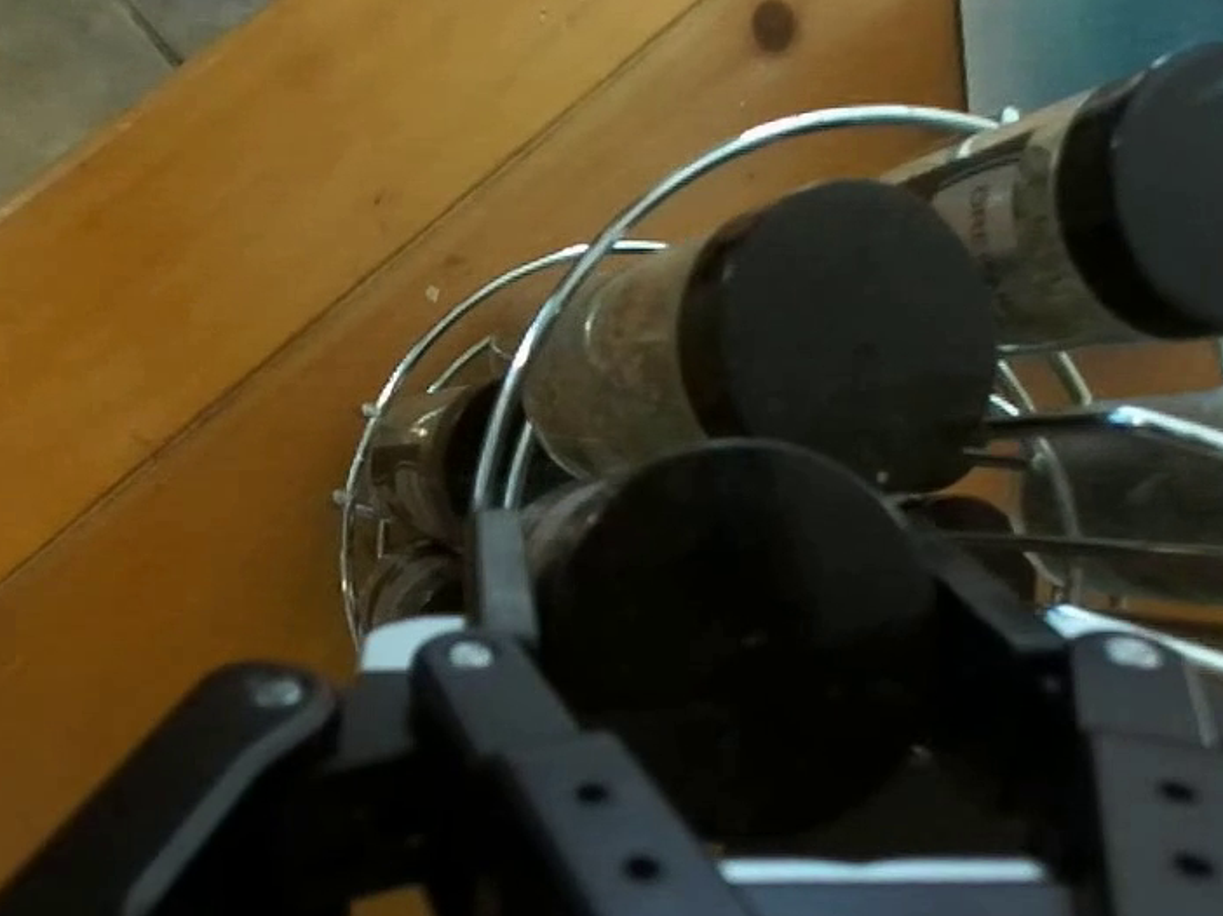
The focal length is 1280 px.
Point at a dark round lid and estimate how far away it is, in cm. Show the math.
Pixel: (837, 321)
Edges: (690, 277), (993, 367)
Apparent size = sqrt((993 - 690)^2 + (367 - 277)^2) = 316 px
Physical size: about 4.5 cm
Distance = focal length * physical size / apparent size = 1280 * 4.5 / 316 = 18.2 cm
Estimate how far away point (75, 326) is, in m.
0.372
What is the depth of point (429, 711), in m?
0.118
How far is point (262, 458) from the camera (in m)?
0.384
